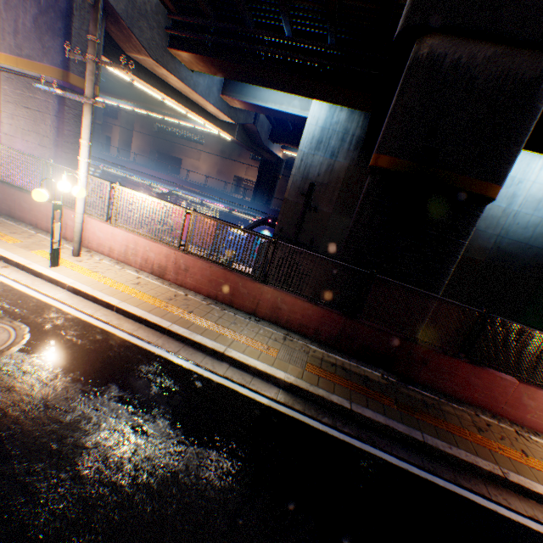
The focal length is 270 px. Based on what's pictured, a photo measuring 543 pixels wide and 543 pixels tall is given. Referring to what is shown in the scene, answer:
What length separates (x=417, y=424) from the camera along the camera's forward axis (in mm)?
5363

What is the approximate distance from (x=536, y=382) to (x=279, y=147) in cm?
3179

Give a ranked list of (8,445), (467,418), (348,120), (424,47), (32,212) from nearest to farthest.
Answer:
1. (8,445)
2. (467,418)
3. (424,47)
4. (32,212)
5. (348,120)

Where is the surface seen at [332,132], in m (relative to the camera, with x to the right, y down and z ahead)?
(3.60, -8.23, 16.11)

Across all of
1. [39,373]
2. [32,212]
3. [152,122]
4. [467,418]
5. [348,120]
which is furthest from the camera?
[152,122]

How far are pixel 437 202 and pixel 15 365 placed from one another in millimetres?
9538

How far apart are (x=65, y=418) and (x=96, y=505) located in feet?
4.28

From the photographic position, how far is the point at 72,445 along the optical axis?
3426 millimetres

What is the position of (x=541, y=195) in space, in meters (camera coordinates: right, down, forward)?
(14.11, -3.96, 14.17)

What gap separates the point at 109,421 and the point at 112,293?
141 inches

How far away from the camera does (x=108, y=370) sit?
15.4ft

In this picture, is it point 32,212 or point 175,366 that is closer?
point 175,366

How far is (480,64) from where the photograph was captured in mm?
6352

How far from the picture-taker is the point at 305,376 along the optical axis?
18.9 ft

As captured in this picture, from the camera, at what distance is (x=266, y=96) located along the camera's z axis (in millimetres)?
16656

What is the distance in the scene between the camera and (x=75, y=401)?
3.99 m

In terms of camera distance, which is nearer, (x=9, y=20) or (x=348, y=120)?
(x=9, y=20)

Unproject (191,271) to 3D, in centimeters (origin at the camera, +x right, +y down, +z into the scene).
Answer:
(-229, 1, 777)

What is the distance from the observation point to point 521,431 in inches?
243

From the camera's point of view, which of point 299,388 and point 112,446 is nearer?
point 112,446

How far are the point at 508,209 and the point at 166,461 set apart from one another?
18.9m

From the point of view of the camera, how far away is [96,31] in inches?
247

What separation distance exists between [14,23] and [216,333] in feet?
42.1
